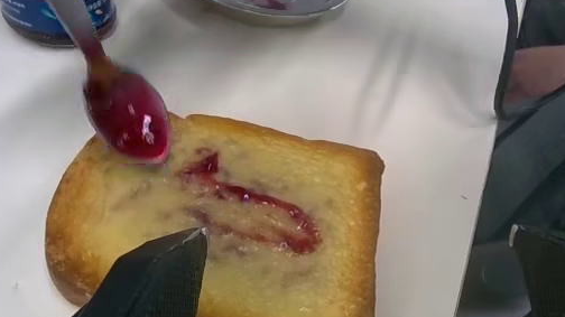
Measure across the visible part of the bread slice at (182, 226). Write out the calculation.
Physical span ≈ 13.8 cm
Edges: (52, 197), (373, 269)
Span in the image = √((373 - 52)² + (269 - 197)²) = 329 px
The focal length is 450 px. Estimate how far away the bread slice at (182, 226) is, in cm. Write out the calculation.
Depth = focal length · physical span / span in the image = 450 · 13.8 / 329 = 18.9 cm
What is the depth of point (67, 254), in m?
0.172
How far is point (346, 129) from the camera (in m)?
0.265
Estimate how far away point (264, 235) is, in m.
0.190
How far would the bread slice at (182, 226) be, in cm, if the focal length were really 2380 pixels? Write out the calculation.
Depth = focal length · physical span / span in the image = 2380 · 13.8 / 329 = 99.8 cm
